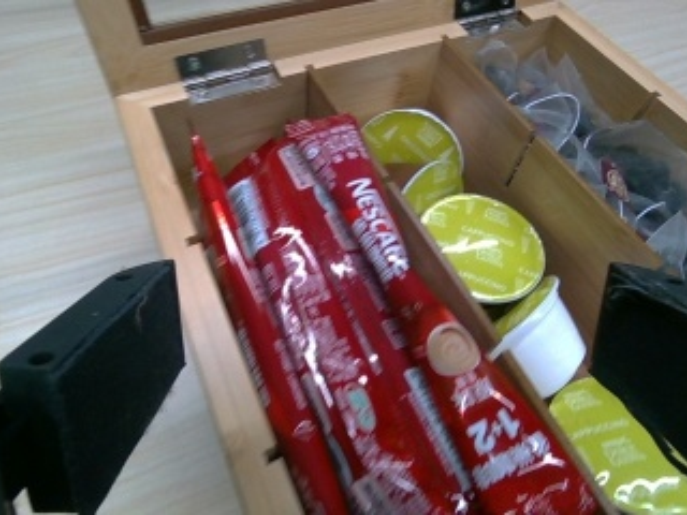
What's the distance to the green-lidded capsules at (484, 247) from the camera position in cm? Answer: 19 cm
Between the red sachets at (363, 355) and the spot at (668, 419), how far is it in cm? Answer: 7 cm
How far away does the spot at (520, 99) sit from the point where this was shot in cm? Answer: 22 cm
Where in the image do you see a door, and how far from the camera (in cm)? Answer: not found
For this image, determine the depth of the tea bags at (632, 162). Use cm. Answer: 20 cm
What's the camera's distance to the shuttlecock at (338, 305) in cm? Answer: not in view
